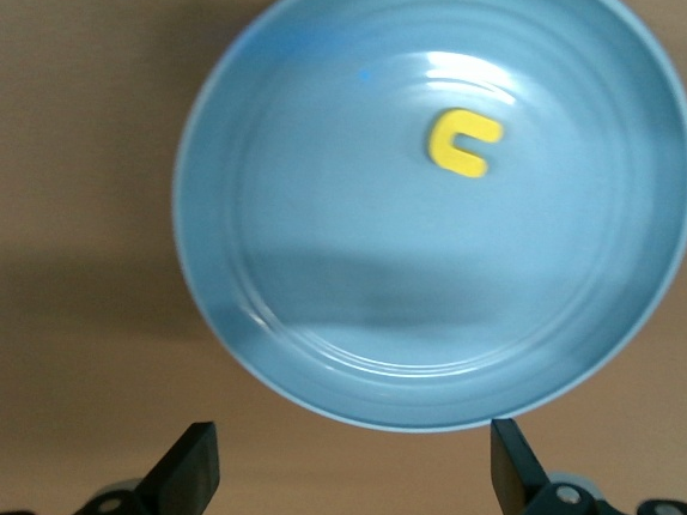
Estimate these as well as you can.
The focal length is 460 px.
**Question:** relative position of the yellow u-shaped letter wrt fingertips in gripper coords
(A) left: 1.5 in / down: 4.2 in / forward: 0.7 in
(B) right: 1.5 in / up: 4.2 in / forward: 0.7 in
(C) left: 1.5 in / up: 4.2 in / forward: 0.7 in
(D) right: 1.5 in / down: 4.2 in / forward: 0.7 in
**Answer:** (B)

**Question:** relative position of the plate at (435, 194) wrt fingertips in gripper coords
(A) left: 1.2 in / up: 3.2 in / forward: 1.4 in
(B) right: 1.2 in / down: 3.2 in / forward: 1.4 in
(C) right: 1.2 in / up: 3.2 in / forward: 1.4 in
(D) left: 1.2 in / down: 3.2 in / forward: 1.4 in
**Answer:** (C)

